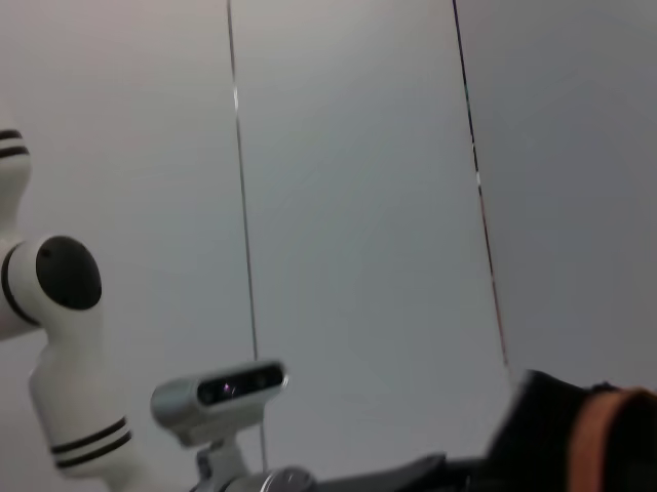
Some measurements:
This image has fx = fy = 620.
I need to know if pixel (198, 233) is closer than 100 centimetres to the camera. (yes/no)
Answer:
yes
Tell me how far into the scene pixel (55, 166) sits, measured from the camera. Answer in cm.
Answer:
Roughly 80.6 centimetres.
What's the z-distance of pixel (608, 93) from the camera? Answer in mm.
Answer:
Roughly 783 millimetres from the viewpoint.
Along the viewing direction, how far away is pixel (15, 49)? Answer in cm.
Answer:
The camera is 80.3 centimetres from pixel (15, 49).
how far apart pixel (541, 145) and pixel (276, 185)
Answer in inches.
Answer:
The distance is about 15.1 inches.
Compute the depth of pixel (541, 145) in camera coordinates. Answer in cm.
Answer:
89.1 centimetres, roughly.
